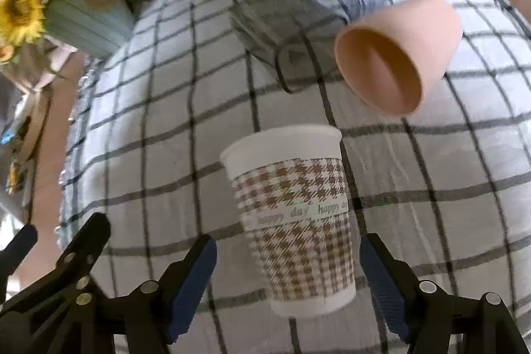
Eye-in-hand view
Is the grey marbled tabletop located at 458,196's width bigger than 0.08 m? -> The camera can't see the grey marbled tabletop from here.
